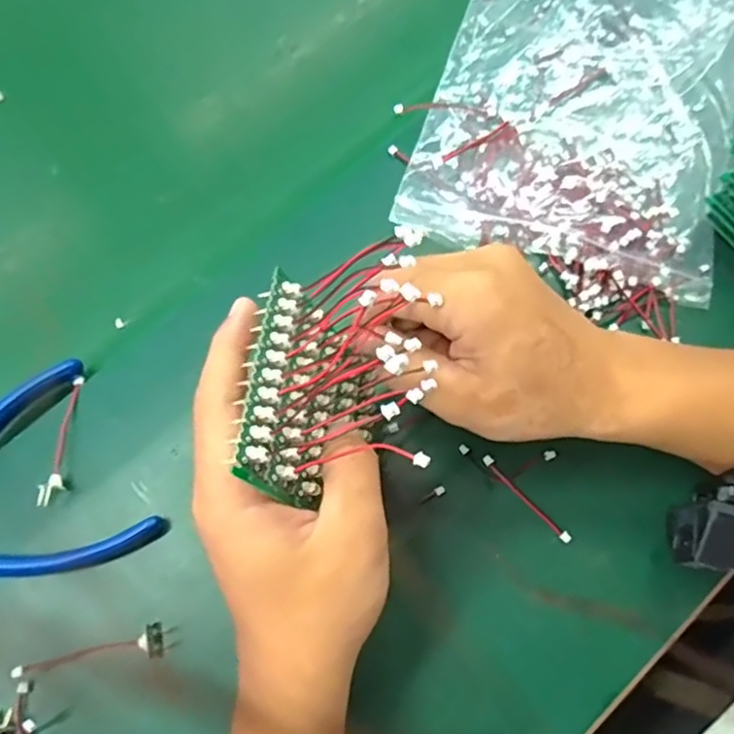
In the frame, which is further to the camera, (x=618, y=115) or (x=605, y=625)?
(x=618, y=115)

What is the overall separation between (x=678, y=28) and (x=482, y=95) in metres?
0.131

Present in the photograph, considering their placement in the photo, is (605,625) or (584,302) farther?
(584,302)

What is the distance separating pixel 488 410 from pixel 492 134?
0.190m

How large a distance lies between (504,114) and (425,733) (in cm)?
32.7

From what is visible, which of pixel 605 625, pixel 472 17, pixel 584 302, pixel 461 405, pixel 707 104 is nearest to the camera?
pixel 461 405

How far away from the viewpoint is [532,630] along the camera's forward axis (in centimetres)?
28.4

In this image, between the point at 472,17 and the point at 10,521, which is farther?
the point at 472,17

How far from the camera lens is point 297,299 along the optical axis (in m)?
0.246

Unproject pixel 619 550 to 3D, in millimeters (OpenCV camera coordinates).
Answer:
(124, 90, 288)

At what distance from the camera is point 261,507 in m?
0.225

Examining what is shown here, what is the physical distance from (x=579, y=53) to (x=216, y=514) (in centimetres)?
33.1

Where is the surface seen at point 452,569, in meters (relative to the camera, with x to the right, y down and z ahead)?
(0.043, 0.100, 0.299)

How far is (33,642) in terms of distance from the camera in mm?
311

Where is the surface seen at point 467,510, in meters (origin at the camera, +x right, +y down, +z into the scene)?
(0.051, 0.072, 0.306)

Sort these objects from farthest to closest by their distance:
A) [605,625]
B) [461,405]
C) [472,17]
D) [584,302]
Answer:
[472,17], [584,302], [605,625], [461,405]

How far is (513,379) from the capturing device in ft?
0.783

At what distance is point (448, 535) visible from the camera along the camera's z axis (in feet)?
0.997

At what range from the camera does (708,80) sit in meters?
0.360

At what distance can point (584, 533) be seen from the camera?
0.294 metres

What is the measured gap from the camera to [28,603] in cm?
31.5

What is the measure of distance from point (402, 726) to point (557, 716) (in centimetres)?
7.1

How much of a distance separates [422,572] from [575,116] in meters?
0.273
